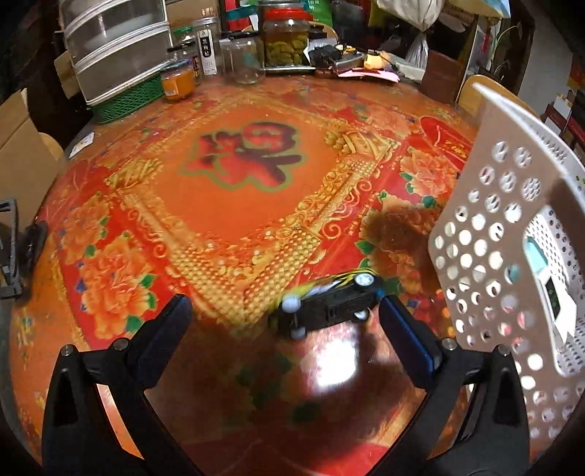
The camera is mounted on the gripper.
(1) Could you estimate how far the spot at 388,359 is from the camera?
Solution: 0.115 m
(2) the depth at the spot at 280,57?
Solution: 0.358 m
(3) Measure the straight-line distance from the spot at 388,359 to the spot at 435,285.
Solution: 0.067 m
